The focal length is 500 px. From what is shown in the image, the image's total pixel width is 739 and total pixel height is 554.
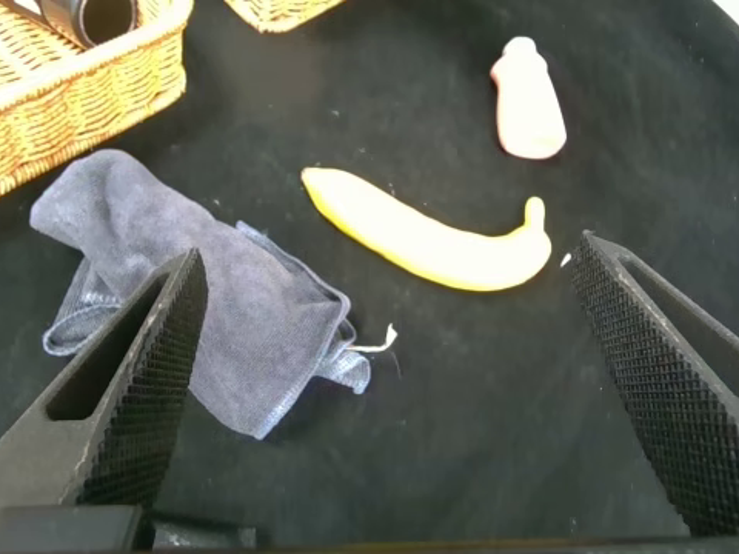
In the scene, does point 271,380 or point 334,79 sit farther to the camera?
point 334,79

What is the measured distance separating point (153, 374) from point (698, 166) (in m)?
0.548

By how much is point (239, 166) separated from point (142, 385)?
0.881 ft

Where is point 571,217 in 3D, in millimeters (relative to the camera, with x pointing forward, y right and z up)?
(407, 163, 48)

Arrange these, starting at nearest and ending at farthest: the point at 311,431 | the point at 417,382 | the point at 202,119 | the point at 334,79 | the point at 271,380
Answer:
the point at 271,380 → the point at 311,431 → the point at 417,382 → the point at 202,119 → the point at 334,79

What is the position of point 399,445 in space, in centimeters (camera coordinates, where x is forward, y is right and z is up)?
(28.8, 1.7, -9.7)

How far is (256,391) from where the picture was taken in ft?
0.771

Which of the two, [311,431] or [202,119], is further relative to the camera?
[202,119]

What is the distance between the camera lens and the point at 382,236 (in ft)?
1.030

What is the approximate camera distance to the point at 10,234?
0.865 feet

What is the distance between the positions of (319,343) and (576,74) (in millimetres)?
400

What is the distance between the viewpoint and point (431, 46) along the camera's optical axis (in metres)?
0.437

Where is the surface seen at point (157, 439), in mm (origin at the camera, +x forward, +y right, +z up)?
(90, -39, -30)

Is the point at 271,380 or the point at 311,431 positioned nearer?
the point at 271,380

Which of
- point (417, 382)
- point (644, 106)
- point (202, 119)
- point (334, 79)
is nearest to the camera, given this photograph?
point (417, 382)

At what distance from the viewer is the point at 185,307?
0.349 feet

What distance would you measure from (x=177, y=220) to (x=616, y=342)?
22.2 cm

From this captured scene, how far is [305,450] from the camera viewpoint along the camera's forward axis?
0.270 metres

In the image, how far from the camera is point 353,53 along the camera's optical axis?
0.409 metres

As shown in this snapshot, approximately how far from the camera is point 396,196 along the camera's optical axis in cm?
36.3

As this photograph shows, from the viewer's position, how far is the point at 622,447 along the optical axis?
337 millimetres

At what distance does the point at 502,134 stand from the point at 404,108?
82mm

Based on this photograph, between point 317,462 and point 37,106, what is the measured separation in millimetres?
235
